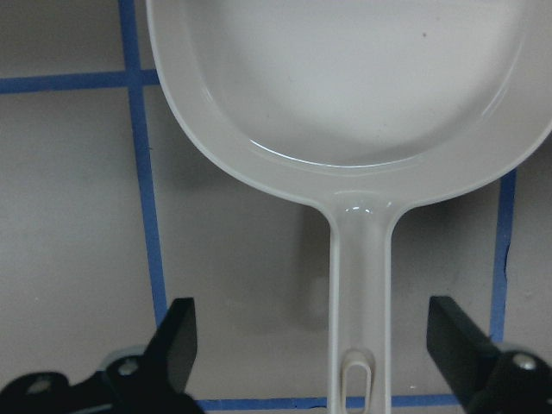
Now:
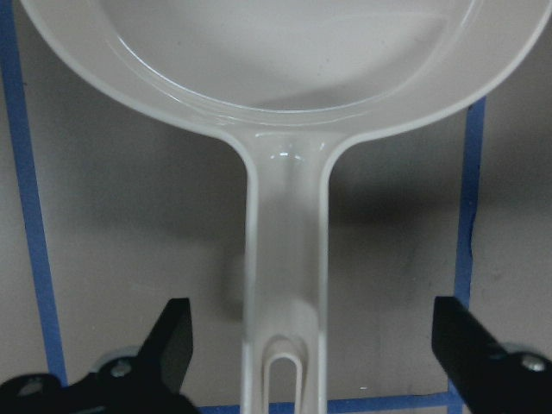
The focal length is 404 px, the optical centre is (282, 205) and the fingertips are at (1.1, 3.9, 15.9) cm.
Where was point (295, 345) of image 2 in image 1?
[365, 355]
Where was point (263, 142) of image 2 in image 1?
[340, 198]
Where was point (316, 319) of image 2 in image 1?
[383, 336]
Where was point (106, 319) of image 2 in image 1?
[206, 328]
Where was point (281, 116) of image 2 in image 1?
[349, 171]
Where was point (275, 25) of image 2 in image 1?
[343, 99]
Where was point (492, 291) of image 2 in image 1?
[524, 309]
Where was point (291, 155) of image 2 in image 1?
[362, 209]
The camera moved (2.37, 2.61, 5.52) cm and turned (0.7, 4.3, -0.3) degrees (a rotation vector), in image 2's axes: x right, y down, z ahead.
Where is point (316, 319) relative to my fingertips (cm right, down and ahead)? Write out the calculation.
Match in image 1: (383, 336)
Lens distortion: small
Without the rotation = (383, 336) rotated by (-0.7, -4.3, 0.3) degrees = (351, 340)
Parallax in x = 351 - 316 = 35 px
Pixels from centre = 351 - 282 = 69 px
Depth = (focal length × move right - pixels from centre × move ahead) / parallax = (404 × 2.37 - 69 × 5.52) / 35 = (957.48 - 380.88) / 35 = 576.6 / 35 = 16.5 cm
Right of the camera = (x - centre x) × depth / focal length = (316 - 282) × 16.5 / 404 = 1.4 cm
Down from the camera = (y - centre y) × depth / focal length = (319 - 205) × 16.5 / 404 = 4.7 cm
Offset = (right, down, depth) - fingertips = (1.4, 4.7, 16.5) - (1.1, 3.9, 15.9) = (0.3, 0.8, 0.6) cm
If I closed now, would that point be between the fingertips? yes
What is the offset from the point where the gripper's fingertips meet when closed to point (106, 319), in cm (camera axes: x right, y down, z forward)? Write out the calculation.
Match in image 1: (206, 328)
Lens distortion: small
Without the rotation = (206, 328) rotated by (-0.7, -4.3, 0.3) degrees = (173, 335)
Parallax in x = 173 - 106 = 67 px
Pixels from centre = 173 - 282 = -109 px
Depth = (focal length × move right - pixels from centre × move ahead) / parallax = (404 × 2.37 - (-109) × 5.52) / 67 = (957.48 - (-601.68)) / 67 = 1559.16 / 67 = 23.3 cm
Right of the camera = (x - centre x) × depth / focal length = (106 - 282) × 23.3 / 404 = -10.2 cm
Down from the camera = (y - centre y) × depth / focal length = (319 - 205) × 23.3 / 404 = 6.6 cm
Offset = (right, down, depth) - fingertips = (-10.2, 6.6, 23.3) - (1.1, 3.9, 15.9) = (-11.3, 2.7, 7.4) cm
If I closed now, would that point be between the fingertips? no
